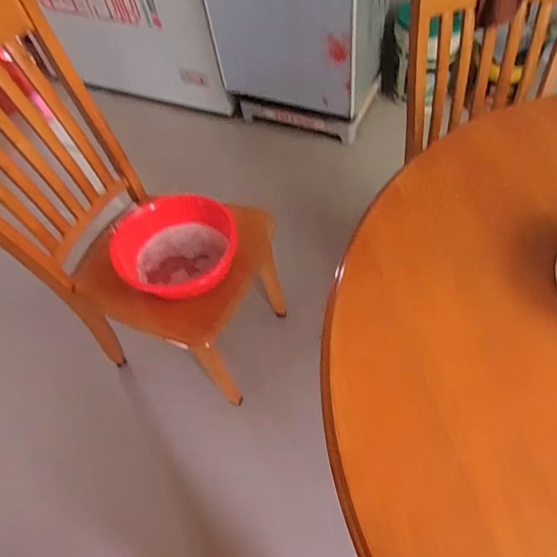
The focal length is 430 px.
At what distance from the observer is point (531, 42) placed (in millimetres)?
1041

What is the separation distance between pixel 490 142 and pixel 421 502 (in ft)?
2.133

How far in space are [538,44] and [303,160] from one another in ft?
3.752

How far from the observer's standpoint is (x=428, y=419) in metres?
0.499

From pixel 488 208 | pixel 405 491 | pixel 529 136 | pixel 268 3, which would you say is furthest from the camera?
pixel 268 3

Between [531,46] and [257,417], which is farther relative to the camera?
[257,417]

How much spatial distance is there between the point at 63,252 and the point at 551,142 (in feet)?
3.511

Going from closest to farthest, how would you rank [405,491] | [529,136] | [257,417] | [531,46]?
[405,491] → [529,136] → [531,46] → [257,417]

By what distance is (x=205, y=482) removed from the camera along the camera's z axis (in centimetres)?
124.9

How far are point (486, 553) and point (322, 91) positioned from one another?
1701 millimetres

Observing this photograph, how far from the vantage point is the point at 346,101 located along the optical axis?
1758mm

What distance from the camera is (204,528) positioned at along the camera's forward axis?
3.891 feet

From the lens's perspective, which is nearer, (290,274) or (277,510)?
(277,510)

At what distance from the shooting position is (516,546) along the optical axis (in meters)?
0.395

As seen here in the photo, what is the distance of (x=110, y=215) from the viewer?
122.8cm

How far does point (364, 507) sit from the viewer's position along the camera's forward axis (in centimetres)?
44.6

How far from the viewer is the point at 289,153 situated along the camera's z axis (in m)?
2.099

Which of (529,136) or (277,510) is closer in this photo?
(529,136)

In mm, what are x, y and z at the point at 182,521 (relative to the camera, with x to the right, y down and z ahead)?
(-274, 714, 1202)

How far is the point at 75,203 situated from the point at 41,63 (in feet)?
0.905

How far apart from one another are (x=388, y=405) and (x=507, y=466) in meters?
0.160

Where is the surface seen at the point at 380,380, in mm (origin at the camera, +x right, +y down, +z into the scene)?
(137, 137, 541)

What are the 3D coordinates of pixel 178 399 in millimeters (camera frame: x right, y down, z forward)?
(-306, 398, 1383)
